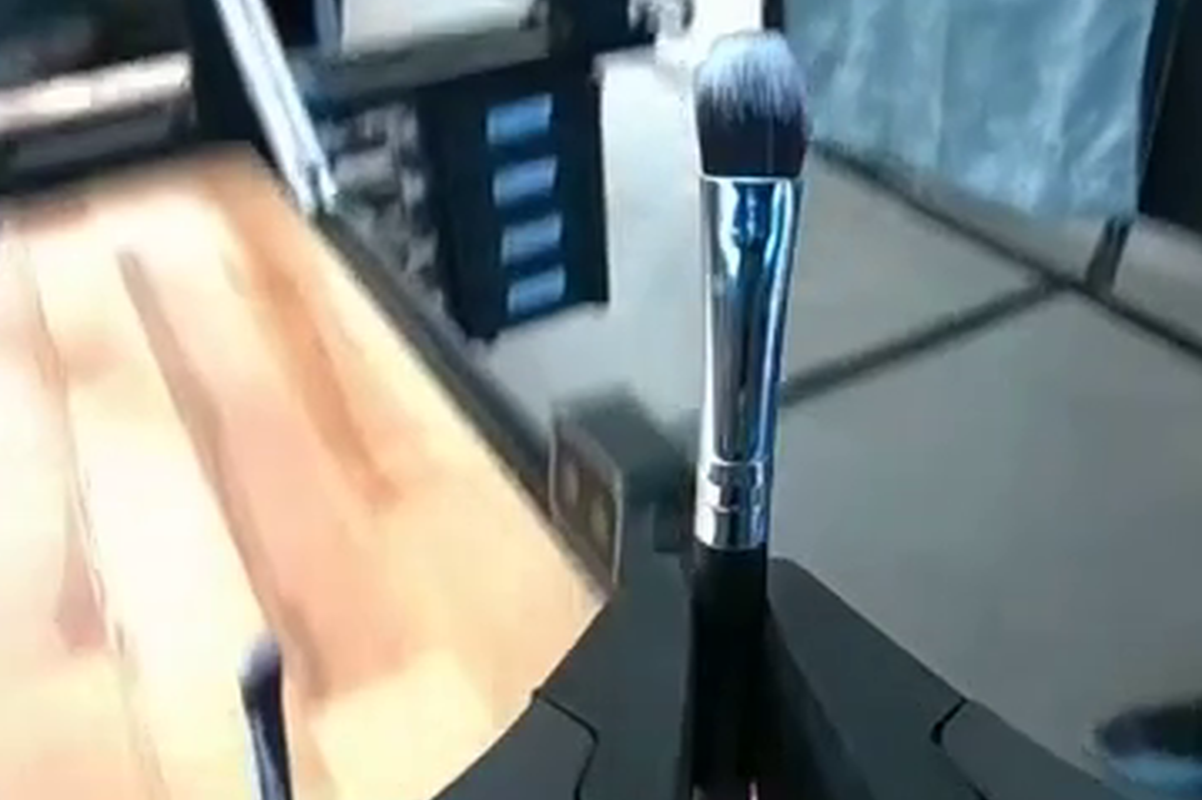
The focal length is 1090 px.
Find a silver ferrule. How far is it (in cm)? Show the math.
Pixel: (748, 205)
Edge pixels: (741, 548), (752, 183)
Span in the image = √((752 − 741)² + (548 − 183)²) = 365 px
True span ≈ 3.1 cm
Distance = focal length × true span ÷ span in the image = 1090 × 3.1 ÷ 365 = 9.3 cm
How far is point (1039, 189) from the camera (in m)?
2.208
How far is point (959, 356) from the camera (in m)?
1.916
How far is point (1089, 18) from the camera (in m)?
1.971
